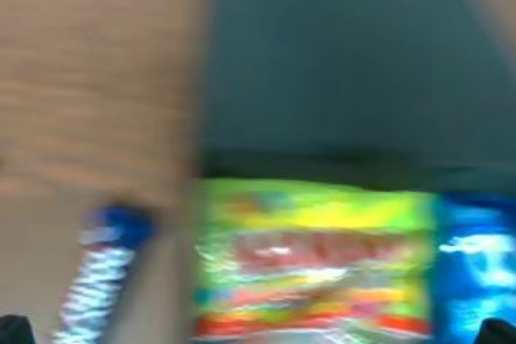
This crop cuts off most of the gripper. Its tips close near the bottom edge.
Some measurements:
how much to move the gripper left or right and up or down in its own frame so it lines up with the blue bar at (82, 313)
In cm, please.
left 8.3 centimetres / down 9.5 centimetres
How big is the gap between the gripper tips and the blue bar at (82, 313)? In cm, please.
16.8 centimetres
